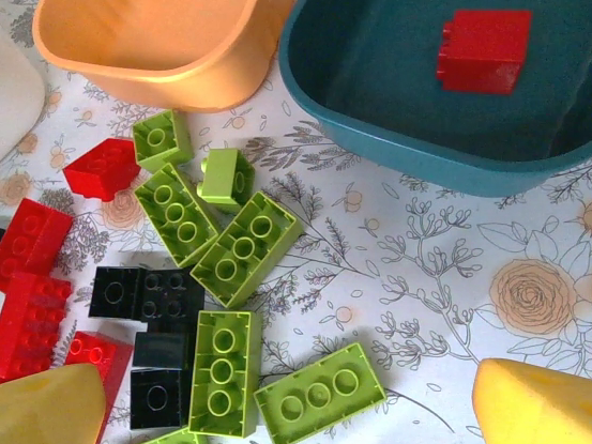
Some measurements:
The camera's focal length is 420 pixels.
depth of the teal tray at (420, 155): 19 cm.
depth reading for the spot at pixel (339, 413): 21 cm.
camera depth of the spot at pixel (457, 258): 23 cm.
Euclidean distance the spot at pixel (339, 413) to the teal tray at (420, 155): 13 cm.
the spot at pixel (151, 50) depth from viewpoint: 32 cm.
